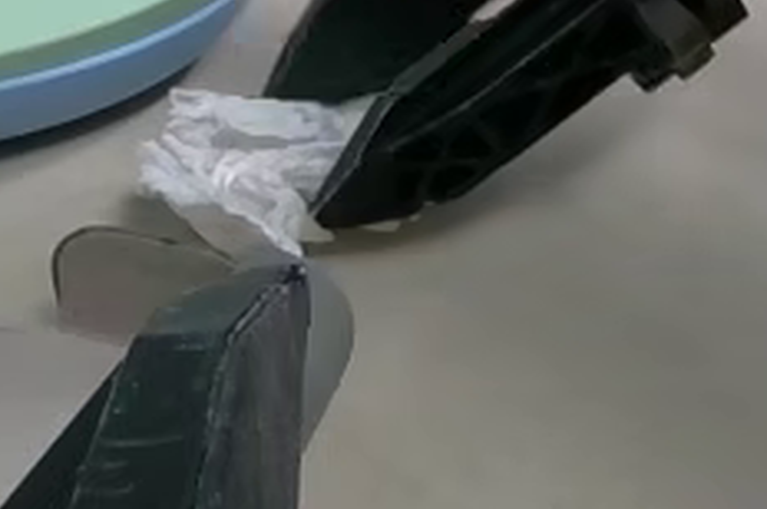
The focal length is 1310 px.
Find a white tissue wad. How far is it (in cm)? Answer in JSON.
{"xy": [236, 166], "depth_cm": 26.9}
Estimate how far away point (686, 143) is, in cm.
31.5
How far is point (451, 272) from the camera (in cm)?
27.2
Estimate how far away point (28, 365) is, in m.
0.245
